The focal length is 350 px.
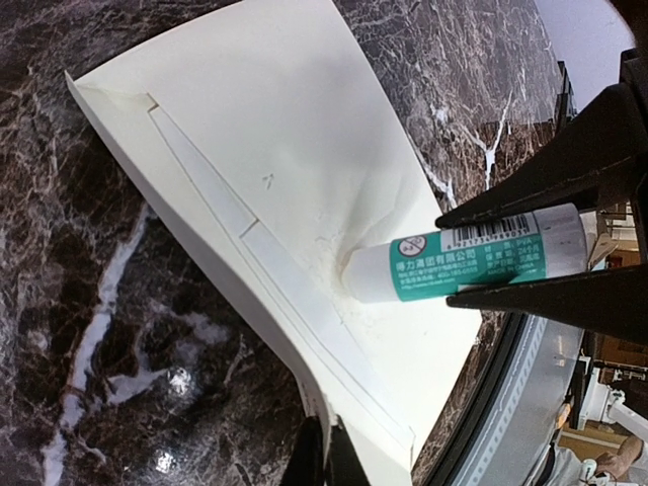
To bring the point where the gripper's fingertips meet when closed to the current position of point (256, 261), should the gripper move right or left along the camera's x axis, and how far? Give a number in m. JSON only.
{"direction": "left", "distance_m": 0.021}

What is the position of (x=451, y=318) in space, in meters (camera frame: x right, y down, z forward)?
(0.078, 0.043, 0.188)

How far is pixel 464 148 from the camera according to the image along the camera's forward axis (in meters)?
0.193

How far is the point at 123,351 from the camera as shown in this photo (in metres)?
0.084

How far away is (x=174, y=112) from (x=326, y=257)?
2.82 inches

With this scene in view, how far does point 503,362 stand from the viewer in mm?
257

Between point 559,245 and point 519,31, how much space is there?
0.356 meters

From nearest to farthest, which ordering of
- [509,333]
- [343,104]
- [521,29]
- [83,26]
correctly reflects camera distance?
1. [83,26]
2. [343,104]
3. [509,333]
4. [521,29]

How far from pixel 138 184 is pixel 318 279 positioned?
69 mm

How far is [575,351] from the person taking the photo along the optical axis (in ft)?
1.768

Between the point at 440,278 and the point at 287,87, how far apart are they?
0.273 feet

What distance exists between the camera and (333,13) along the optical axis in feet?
0.414

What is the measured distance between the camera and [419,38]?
16.4 centimetres

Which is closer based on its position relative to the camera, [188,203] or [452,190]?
[188,203]

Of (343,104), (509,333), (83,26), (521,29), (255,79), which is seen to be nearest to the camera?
(83,26)

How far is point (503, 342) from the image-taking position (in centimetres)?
25.2

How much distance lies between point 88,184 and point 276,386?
9.0cm

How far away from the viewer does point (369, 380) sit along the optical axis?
145 mm

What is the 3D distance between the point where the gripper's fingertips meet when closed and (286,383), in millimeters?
30

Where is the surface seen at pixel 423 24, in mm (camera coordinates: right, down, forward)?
(63, -128, 168)

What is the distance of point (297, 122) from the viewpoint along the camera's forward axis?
0.384 feet

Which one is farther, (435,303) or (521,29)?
(521,29)

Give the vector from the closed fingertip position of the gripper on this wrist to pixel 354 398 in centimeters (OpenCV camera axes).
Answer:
(1.5, 1.2, 4.7)

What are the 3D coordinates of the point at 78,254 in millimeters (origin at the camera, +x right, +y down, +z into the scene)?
(-62, 3, 77)

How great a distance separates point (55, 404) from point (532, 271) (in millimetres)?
143

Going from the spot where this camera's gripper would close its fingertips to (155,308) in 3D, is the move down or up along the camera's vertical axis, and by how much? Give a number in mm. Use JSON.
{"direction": "up", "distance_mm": 36}

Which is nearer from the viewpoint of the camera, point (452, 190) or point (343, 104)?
point (343, 104)
